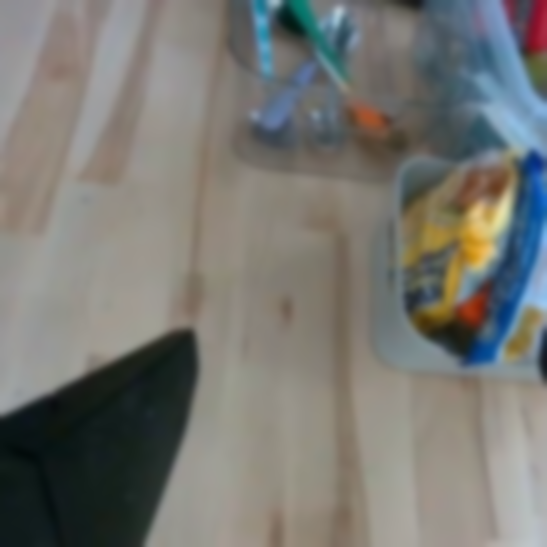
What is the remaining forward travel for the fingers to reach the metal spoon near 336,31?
42.9 cm
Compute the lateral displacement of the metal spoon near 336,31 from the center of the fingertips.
left: 0.9 cm
